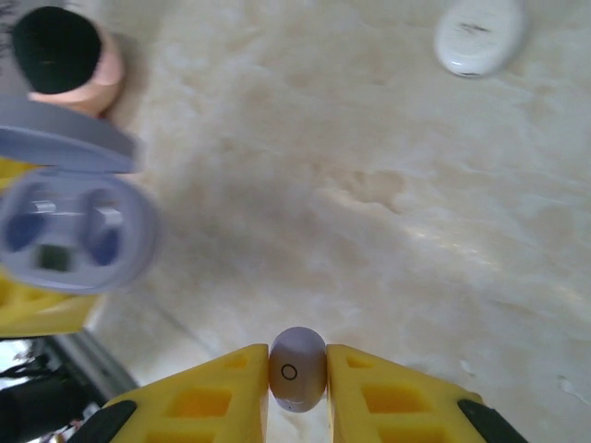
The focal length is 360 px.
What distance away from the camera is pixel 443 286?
9.16 inches

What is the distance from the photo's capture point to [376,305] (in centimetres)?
25.4

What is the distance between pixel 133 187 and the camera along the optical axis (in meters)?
0.116

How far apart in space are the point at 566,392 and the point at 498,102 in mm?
171

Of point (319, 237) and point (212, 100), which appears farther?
point (212, 100)

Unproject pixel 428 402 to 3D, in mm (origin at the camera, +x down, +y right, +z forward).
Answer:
(31, 24, 64)

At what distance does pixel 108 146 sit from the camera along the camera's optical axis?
0.094 meters

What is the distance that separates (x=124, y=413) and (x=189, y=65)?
368 mm

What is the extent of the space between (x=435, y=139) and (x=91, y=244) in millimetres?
211

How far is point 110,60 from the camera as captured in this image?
36.9 centimetres

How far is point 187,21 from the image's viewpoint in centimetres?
36.9

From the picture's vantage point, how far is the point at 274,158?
0.305 metres

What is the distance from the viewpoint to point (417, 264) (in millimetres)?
242

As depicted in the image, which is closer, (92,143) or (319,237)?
(92,143)

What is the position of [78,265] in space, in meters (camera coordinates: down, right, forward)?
(0.012, -0.068, 0.112)

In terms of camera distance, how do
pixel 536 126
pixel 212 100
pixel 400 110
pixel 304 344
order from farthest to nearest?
pixel 212 100, pixel 400 110, pixel 536 126, pixel 304 344

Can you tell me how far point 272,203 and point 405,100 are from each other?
0.129 metres

